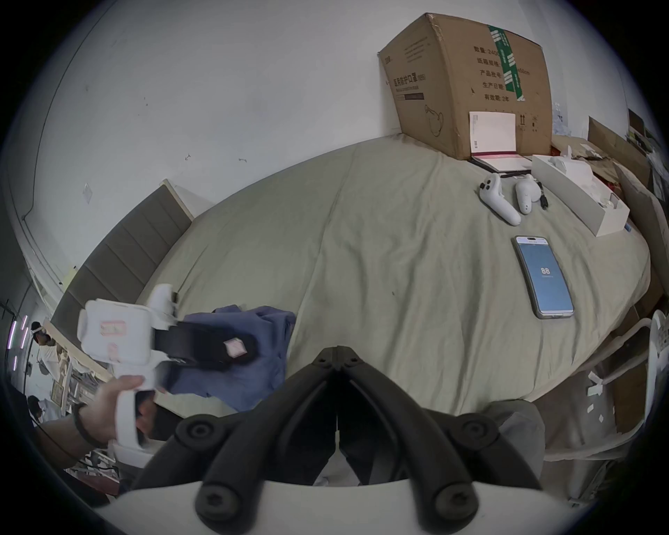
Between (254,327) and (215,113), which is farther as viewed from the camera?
(215,113)

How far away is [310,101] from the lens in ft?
2.59

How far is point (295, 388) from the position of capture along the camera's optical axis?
70 millimetres

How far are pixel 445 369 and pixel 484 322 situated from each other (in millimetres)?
74

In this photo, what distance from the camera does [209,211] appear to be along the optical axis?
1.08 metres

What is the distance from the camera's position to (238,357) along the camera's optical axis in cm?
20.0

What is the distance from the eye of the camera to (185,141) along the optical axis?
819mm

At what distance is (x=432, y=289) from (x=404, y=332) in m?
0.07

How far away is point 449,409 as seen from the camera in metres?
0.14

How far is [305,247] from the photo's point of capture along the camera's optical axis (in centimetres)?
39.2

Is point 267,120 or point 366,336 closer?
point 366,336

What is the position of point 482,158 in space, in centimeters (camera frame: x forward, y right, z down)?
(43.4, 45.4, -33.6)

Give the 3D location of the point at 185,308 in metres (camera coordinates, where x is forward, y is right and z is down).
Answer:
(0.405, -0.379, 0.103)

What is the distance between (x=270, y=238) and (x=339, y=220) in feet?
0.59

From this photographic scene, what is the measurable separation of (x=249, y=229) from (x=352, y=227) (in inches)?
13.60

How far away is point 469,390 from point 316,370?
0.572 feet

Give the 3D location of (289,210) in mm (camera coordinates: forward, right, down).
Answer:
(552, -132, -167)

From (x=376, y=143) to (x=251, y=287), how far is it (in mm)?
884

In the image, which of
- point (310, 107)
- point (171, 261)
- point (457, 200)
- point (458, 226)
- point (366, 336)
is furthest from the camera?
point (310, 107)

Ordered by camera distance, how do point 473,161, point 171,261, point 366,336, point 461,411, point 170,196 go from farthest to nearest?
1. point 170,196
2. point 171,261
3. point 473,161
4. point 366,336
5. point 461,411

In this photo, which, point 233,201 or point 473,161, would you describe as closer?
point 473,161

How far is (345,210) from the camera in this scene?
0.44m

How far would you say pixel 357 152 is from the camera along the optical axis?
784 millimetres
